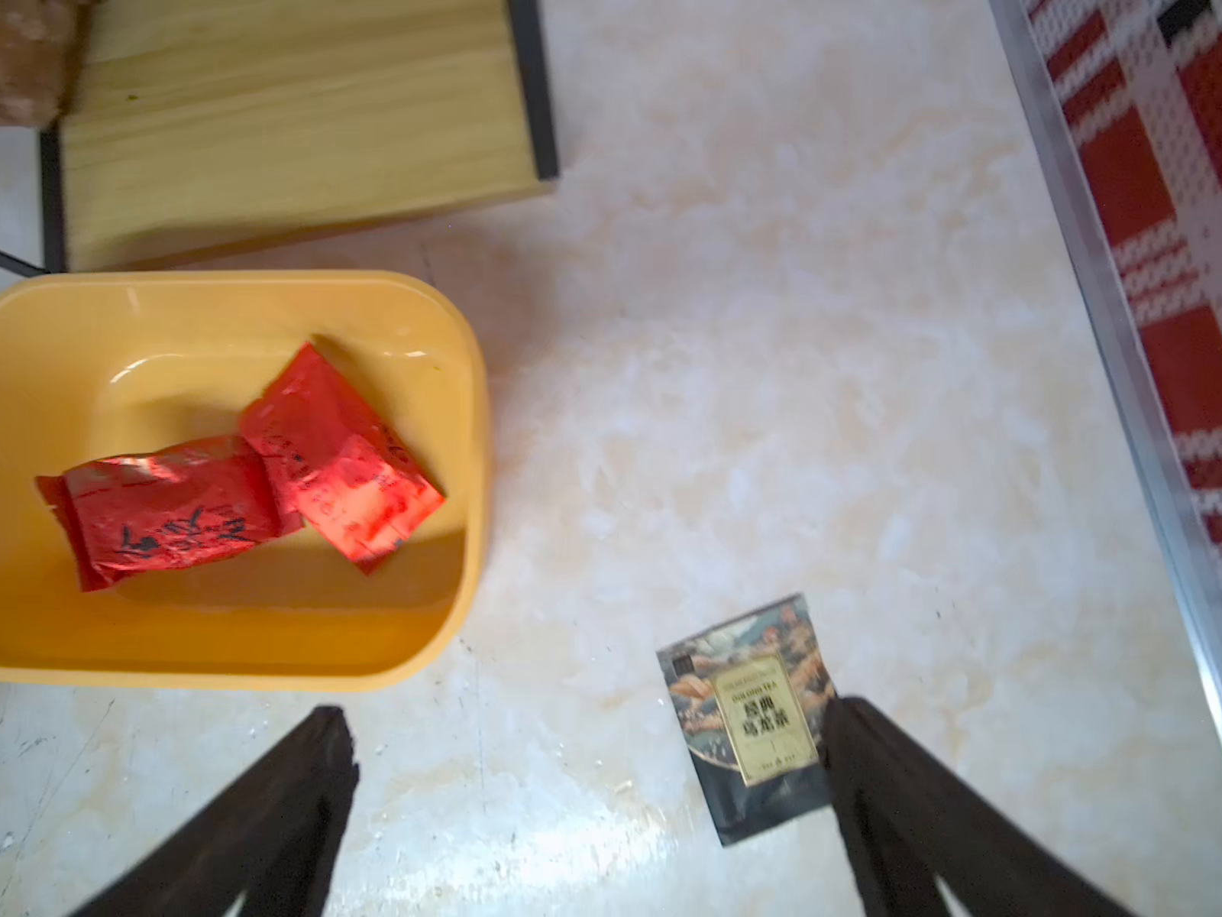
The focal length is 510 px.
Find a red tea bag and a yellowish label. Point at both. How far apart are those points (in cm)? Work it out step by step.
Red tea bag: at (343, 469), depth ≈ 25.9 cm
Yellowish label: at (760, 708), depth ≈ 26.1 cm
Difference across the image ≈ 24.0 cm
Depth difference = 26.1 - 25.9 = 0.2 cm
Straight-line distance = √(difference across the image² + depth difference²) = √(24.0² + 0.2²) = 24.0 cm
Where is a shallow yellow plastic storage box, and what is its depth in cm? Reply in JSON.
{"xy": [98, 364], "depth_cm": 27.9}
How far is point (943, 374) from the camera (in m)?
0.28
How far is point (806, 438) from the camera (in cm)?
27.8
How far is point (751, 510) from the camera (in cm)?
27.5
